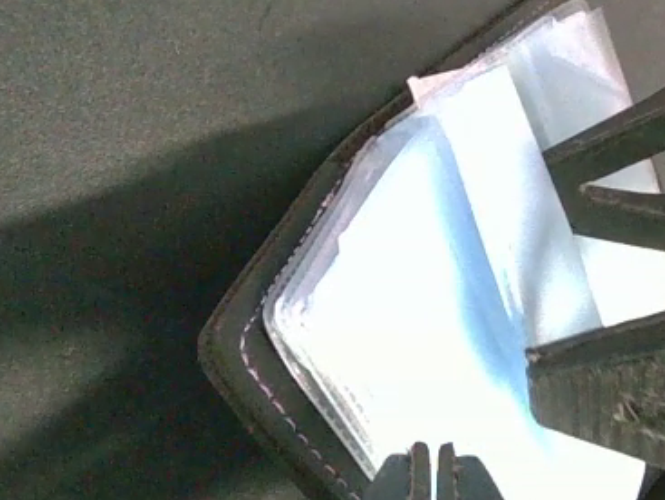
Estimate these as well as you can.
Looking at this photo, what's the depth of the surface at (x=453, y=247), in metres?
The depth is 0.121 m.

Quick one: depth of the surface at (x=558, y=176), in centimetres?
Estimated at 15.7 cm.

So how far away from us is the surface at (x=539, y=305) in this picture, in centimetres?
Around 13.9 cm.

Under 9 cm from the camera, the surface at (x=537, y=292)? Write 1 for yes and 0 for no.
0

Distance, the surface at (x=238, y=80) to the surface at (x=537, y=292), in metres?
It comes to 0.071 m.

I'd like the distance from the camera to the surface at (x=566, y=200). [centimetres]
Maybe 16.1 cm.

